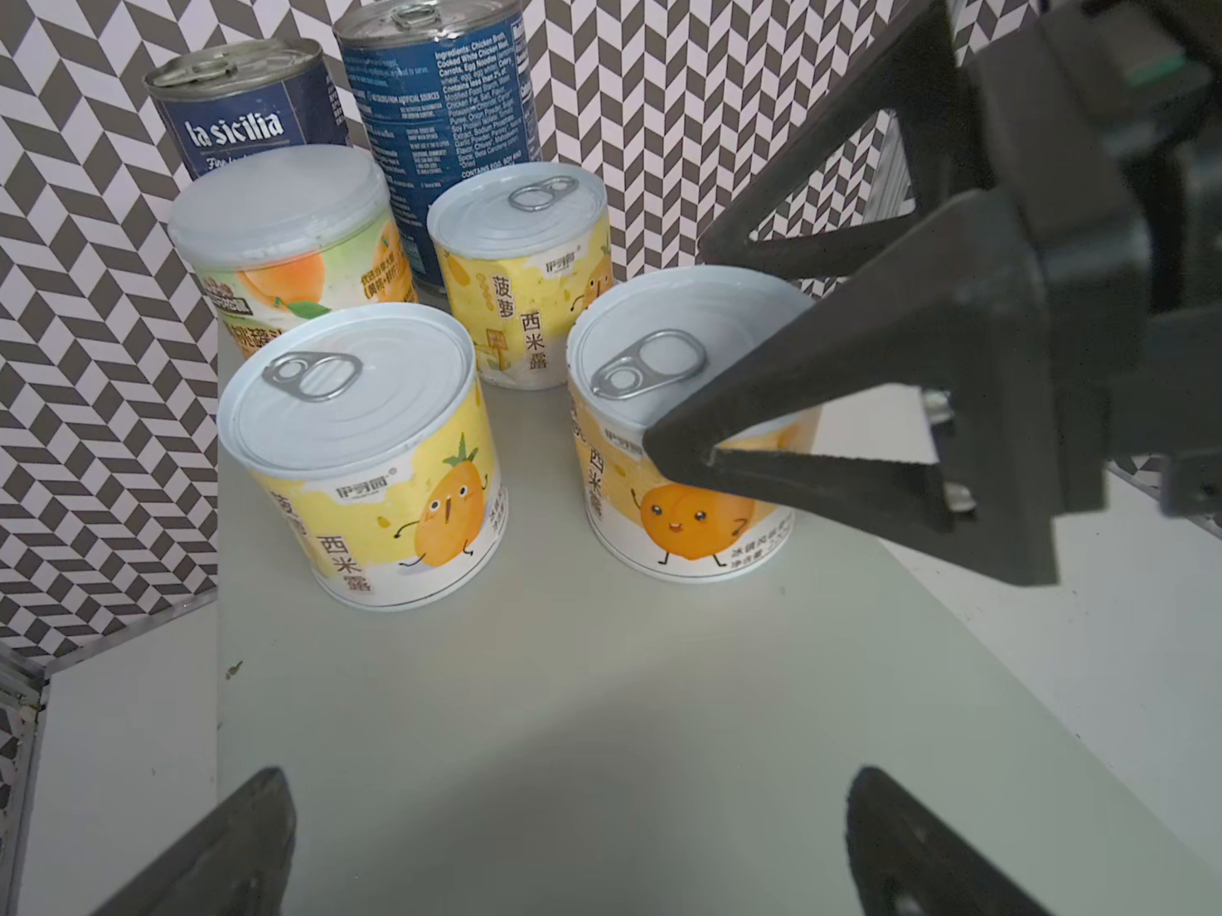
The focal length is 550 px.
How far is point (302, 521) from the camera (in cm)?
15.8
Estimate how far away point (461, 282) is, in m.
0.225
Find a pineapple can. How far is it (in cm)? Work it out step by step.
Location: (521, 233)
Endpoints: (447, 293), (610, 260)
Apparent span = sqrt((610 - 447)^2 + (293 - 260)^2) = 166 px
True span: about 7.0 cm
Distance from the camera = focal length * true span / apparent span = 550 * 7.0 / 166 = 23.2 cm
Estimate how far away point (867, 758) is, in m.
0.143
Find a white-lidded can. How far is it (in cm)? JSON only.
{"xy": [356, 426], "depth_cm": 15.3}
